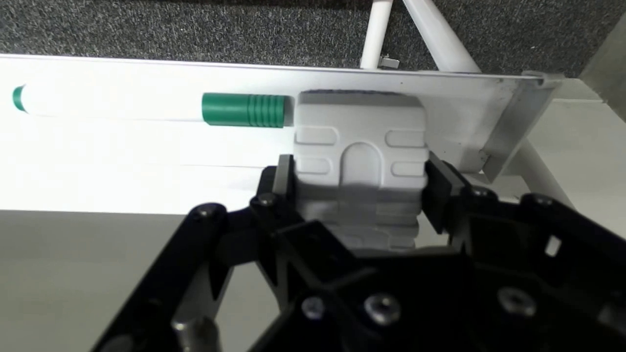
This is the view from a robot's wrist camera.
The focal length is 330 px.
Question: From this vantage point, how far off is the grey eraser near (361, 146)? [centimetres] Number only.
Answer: 15.6

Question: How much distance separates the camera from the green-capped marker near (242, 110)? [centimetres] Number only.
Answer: 17.4

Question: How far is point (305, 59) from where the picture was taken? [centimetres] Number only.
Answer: 87.7

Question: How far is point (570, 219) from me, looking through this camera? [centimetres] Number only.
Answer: 11.5

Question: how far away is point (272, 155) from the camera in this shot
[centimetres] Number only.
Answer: 20.7

